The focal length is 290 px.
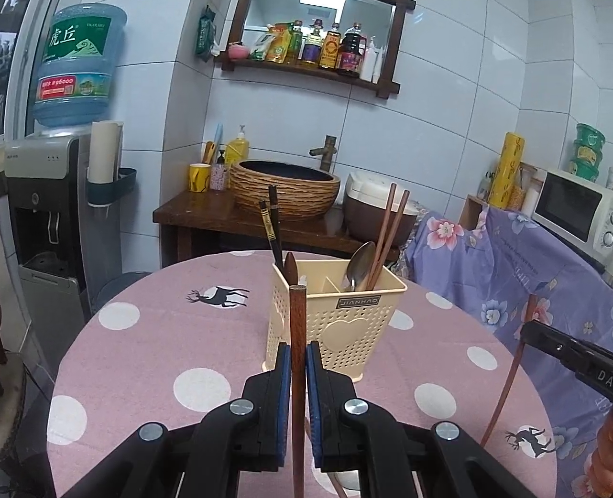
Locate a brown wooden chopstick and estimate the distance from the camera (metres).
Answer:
(297, 323), 0.106 metres

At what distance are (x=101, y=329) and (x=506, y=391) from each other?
0.52 meters

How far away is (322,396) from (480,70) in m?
1.59

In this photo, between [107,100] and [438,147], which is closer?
[107,100]

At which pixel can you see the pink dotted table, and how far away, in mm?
(145, 366), 314 mm

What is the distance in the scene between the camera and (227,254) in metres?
0.65

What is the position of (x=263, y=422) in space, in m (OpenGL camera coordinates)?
(-0.012, -0.048, -0.070)

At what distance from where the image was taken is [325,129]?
46.95 inches

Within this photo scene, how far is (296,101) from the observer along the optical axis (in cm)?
113.8

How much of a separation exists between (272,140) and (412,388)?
110.8 cm

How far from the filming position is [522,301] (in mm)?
807

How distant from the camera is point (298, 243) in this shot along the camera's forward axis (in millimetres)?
880

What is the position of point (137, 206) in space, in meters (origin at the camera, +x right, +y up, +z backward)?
(-0.575, 0.158, -0.882)

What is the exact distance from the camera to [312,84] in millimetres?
1110

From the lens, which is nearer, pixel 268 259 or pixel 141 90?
pixel 268 259

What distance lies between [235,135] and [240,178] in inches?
16.11

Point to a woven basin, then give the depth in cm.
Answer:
(286, 189), 85.8 cm

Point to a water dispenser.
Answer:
(54, 223)

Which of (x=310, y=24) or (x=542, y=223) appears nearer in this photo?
(x=542, y=223)

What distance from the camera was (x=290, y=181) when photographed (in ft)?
2.79

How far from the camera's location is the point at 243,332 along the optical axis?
424 millimetres

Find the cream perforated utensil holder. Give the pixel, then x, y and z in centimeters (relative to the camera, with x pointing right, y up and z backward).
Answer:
(346, 333), at (4.4, -9.2, -31.0)
